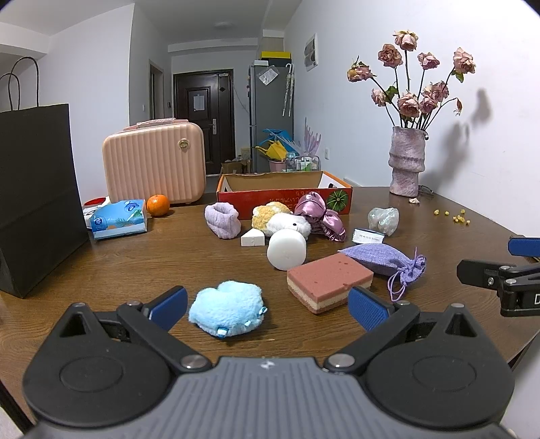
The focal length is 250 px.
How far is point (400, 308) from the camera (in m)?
0.090
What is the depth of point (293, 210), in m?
0.603
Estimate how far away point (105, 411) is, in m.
0.034
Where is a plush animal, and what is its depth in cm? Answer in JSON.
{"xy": [231, 310], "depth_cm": 25.7}
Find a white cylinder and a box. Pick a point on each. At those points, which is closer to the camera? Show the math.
White cylinder: at (286, 253), depth: about 38.0 cm
Box: at (246, 192), depth: about 57.3 cm
Compare the depths: 38.0 < 57.3
Closer to the camera: white cylinder
